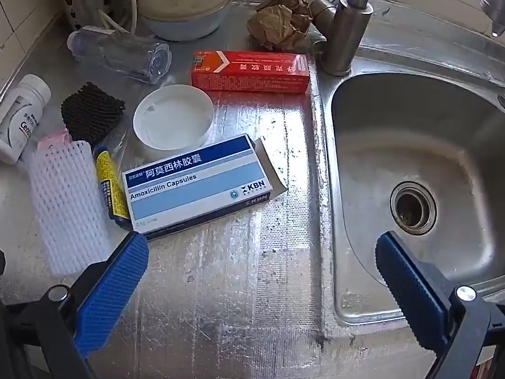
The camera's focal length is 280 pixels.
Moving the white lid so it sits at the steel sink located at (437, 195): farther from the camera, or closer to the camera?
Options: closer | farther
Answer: farther
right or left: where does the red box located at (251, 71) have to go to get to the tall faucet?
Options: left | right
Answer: right
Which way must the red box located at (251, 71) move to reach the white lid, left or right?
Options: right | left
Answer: left
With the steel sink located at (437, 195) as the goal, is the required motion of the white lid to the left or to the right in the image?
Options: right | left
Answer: right
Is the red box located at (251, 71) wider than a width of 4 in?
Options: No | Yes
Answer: No
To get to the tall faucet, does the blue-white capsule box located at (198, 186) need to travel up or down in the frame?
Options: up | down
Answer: up
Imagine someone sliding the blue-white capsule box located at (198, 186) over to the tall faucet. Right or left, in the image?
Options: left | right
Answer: right
